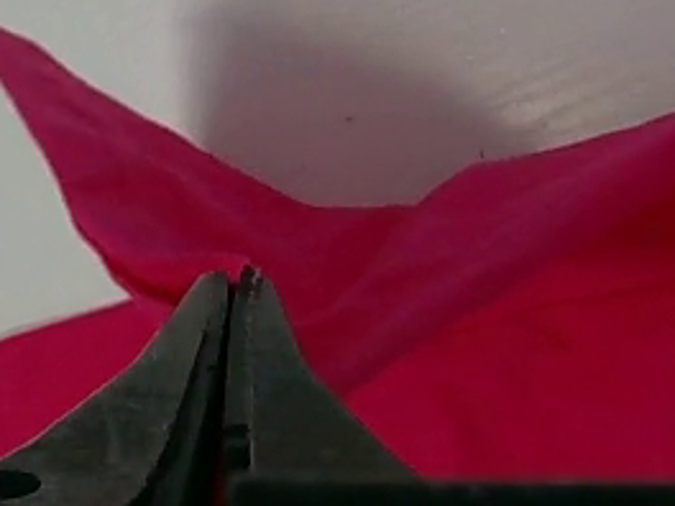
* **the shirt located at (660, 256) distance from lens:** 0.252 m
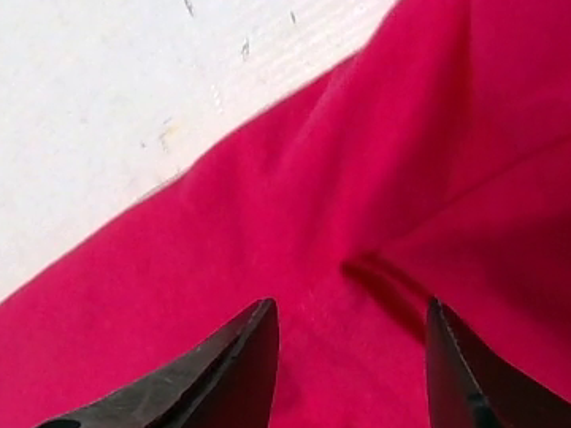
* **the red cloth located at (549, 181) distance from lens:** 0.129 m
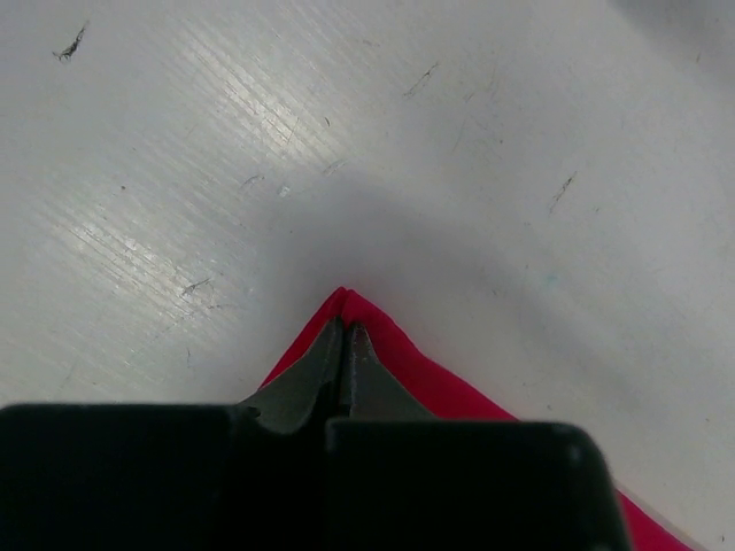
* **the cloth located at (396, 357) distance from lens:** 0.165 m
